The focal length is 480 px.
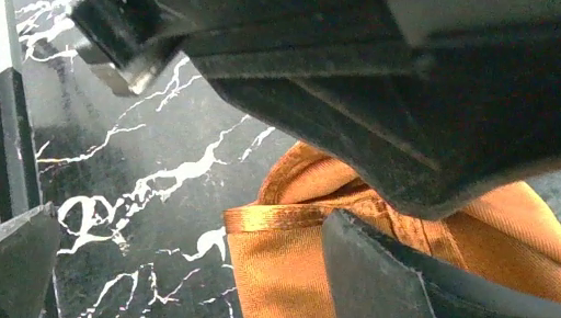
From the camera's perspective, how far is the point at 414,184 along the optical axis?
0.111 m

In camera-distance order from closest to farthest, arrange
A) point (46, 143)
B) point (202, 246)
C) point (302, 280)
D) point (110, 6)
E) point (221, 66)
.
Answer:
point (110, 6)
point (221, 66)
point (302, 280)
point (202, 246)
point (46, 143)

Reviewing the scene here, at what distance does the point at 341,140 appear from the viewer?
106 mm

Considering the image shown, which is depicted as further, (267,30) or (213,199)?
(213,199)

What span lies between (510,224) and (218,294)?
98 mm

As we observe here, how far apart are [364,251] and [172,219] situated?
4.03 inches

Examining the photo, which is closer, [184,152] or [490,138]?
[490,138]

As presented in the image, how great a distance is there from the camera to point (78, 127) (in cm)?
23.0

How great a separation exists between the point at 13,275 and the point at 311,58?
0.294 ft

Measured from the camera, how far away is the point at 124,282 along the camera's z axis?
0.188m

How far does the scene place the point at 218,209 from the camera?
0.189m

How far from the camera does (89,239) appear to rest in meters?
0.201

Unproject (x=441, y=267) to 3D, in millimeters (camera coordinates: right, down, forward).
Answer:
(31, 21, 98)

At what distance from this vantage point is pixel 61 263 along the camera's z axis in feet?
0.658

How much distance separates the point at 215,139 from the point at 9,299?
4.45 inches

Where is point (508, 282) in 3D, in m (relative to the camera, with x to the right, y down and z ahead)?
(0.062, 0.034, 0.140)

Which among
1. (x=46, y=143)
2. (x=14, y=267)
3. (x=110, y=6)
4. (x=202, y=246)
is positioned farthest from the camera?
(x=46, y=143)

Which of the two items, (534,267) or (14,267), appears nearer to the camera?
(14,267)

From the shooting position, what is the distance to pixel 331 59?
6.2 cm

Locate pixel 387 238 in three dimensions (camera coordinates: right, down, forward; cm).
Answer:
(2.4, 1.8, 11.5)

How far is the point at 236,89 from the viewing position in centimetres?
9.2

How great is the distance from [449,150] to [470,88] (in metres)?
0.020
